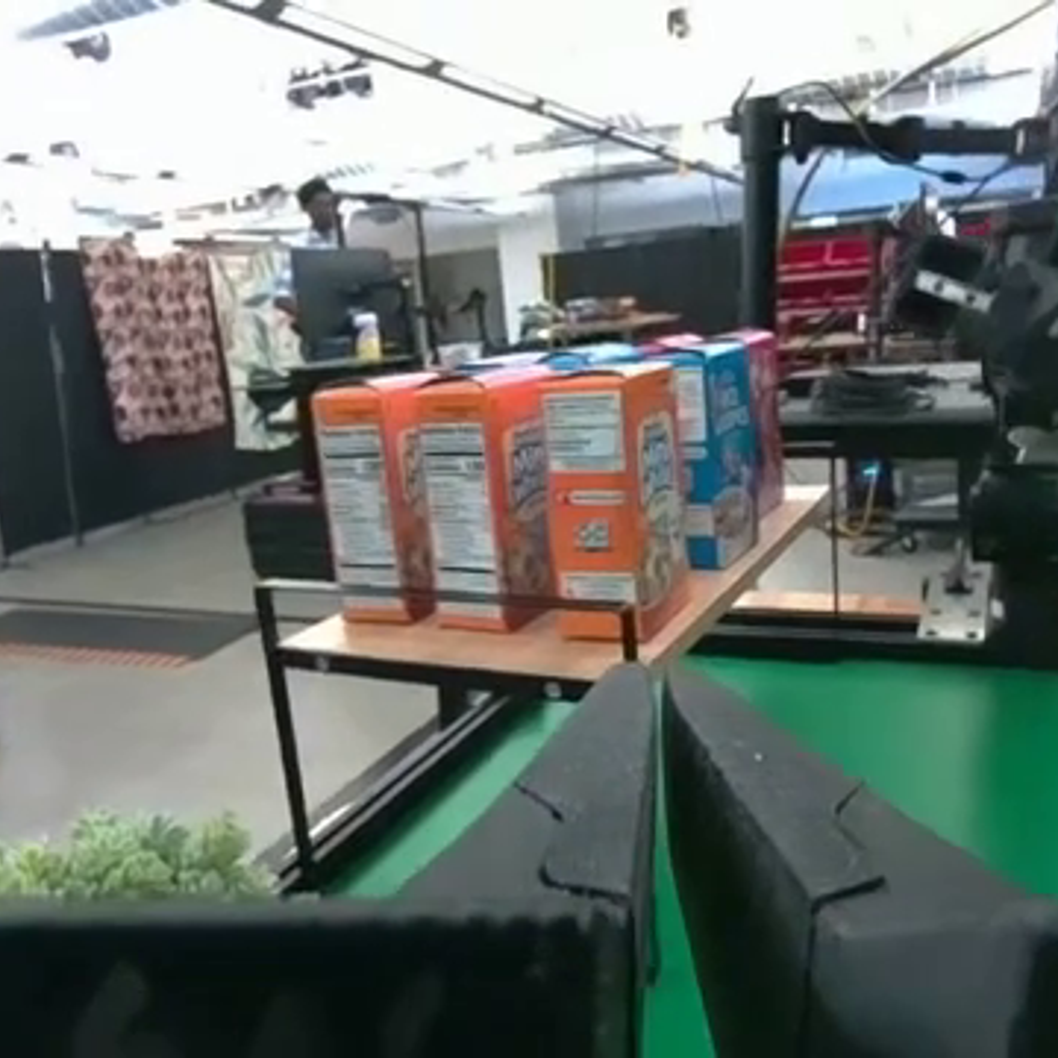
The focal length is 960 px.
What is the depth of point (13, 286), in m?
4.87
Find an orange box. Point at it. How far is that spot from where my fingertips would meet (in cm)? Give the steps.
Where the fingertips would meet: at (658, 704), depth ≈ 11.0 cm
Orange box: at (362, 409), depth ≈ 47.0 cm
Forward = object depth - fingertip depth = 47.0 - 11.0 = 36.0 cm
Right of the fingertips ≈ -11.2 cm
Down from the fingertips ≈ -8.2 cm
Straight-line distance = sqrt(forward^2 + right^2 + down^2) = sqrt(36.0^2 + (-11.2)^2 + (-8.2)^2) = 38.6 cm
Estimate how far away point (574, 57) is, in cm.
480.2
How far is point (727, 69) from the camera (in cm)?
473.1
